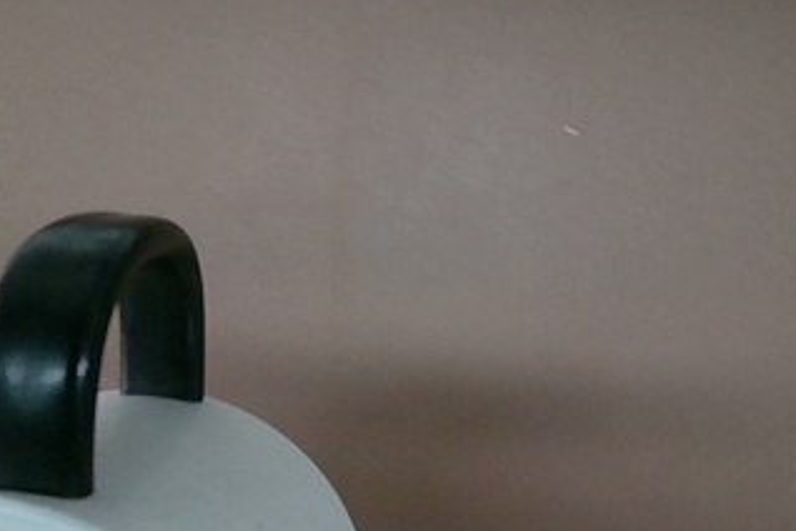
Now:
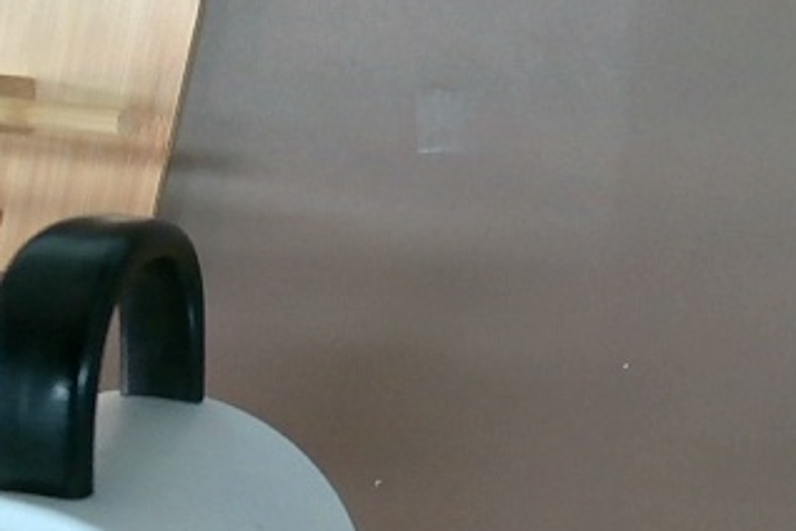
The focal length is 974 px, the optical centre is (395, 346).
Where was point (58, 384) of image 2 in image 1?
moved
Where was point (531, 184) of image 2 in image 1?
[236, 357]
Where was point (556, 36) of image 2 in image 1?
[253, 203]
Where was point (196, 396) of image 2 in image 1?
on the gripper
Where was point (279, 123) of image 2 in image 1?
out of view
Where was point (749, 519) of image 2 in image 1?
out of view
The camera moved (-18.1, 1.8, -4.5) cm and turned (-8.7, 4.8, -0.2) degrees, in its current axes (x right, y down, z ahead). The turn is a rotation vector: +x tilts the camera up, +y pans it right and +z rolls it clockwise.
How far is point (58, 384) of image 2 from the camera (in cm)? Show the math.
Same point in image 1: it moved, so can't triangulate
Estimated depth: about 12.5 cm
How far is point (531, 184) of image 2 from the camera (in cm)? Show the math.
Same point in image 1: (236, 357)
Lens distortion: small
Corrected for the turn = (236, 357) rotated by (8.7, -4.8, 0.2) degrees = (149, 206)
Disparity in x = 149 - 531 = -382 px
Pixels from centre = 149 - 395 = -246 px
Depth = (focal length * move right - pixels from centre * move ahead) / disparity = (974 * (-18.1) - (-246) * (-4.5)) / (-382) = (-17629.4 - 1107) / (-382) = -18736.4 / (-382) = 49.0 cm
